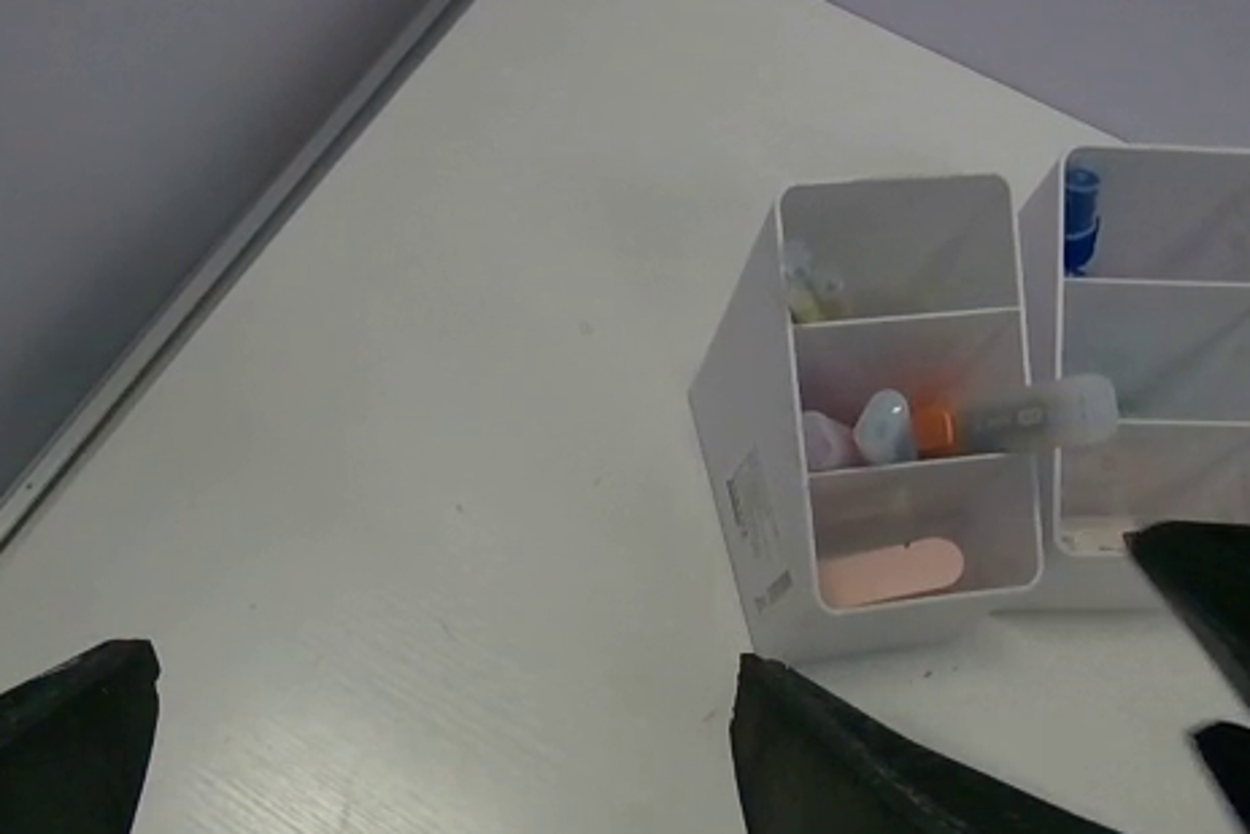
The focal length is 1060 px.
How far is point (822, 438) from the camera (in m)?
0.39
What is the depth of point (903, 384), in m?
0.42
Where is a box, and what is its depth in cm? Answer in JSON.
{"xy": [1173, 309], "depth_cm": 42.2}
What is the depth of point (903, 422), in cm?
38.2
